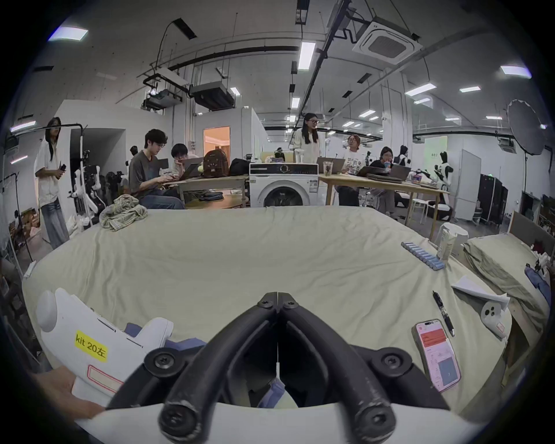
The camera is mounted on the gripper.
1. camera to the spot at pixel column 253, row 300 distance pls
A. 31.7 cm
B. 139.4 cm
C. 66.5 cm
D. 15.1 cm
A. 31.7 cm
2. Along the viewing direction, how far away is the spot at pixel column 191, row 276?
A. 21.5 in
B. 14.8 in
B. 14.8 in
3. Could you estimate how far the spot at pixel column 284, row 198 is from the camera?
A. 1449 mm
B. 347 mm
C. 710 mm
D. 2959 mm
A. 1449 mm
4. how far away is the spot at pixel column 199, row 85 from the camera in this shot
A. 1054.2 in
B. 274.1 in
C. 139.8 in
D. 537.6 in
C. 139.8 in
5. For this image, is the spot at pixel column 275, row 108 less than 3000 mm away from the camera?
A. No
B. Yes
A. No
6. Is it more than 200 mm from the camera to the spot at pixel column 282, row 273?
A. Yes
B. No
A. Yes
